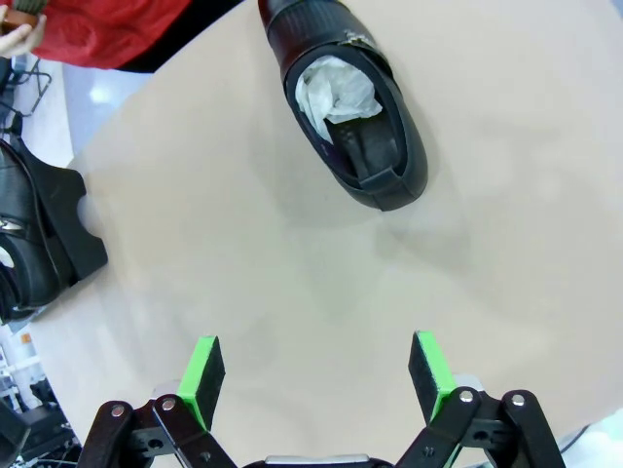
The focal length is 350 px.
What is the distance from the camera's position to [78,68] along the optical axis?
1.78m

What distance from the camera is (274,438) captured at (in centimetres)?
40.2

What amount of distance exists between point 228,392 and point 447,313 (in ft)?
0.95

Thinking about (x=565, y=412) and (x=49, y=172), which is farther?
(x=49, y=172)

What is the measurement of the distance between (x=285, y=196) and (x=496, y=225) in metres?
0.21

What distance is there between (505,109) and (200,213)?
34.1 centimetres

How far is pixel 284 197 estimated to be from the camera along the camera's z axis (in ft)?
1.17

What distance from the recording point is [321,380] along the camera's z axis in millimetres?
366

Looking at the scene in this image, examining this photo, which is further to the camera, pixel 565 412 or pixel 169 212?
pixel 169 212

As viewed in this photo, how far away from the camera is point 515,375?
0.29 meters

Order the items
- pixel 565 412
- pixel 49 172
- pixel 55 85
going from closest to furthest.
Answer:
1. pixel 565 412
2. pixel 49 172
3. pixel 55 85

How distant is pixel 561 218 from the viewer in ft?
0.85

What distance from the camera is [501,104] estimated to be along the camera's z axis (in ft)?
0.88

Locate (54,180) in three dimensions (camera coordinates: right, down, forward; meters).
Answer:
(-0.382, -0.090, 0.421)

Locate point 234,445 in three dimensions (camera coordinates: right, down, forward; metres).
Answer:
(-0.109, 0.286, 0.432)

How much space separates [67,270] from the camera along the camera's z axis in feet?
1.34

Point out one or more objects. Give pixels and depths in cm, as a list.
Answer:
- table (292, 283): 36.4 cm

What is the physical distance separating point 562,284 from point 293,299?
0.27 metres
